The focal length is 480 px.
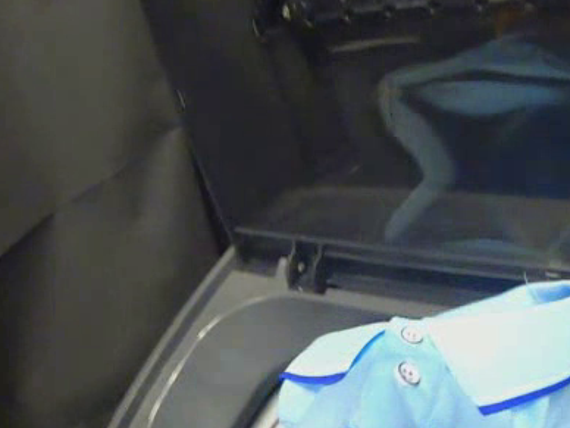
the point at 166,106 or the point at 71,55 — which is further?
the point at 166,106

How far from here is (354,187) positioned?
299 millimetres

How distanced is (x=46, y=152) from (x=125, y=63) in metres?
0.178

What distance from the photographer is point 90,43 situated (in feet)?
1.963

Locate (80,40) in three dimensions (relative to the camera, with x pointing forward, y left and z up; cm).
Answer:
(58.7, 29.7, 27.0)

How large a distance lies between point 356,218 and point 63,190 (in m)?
0.479

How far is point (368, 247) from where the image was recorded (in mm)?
299

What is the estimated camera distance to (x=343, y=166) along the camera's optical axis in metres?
0.291

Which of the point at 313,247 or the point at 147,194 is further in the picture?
the point at 147,194

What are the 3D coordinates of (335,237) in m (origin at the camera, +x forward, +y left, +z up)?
(0.317, -0.033, -0.018)

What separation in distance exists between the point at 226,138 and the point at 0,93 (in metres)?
0.429

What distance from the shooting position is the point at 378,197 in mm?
295

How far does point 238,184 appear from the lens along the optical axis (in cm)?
34.8

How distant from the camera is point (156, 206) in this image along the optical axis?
2.375 ft

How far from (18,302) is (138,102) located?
0.364 meters

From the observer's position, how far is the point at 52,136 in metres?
0.600

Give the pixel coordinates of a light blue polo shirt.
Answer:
(442,394)

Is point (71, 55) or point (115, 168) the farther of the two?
point (115, 168)
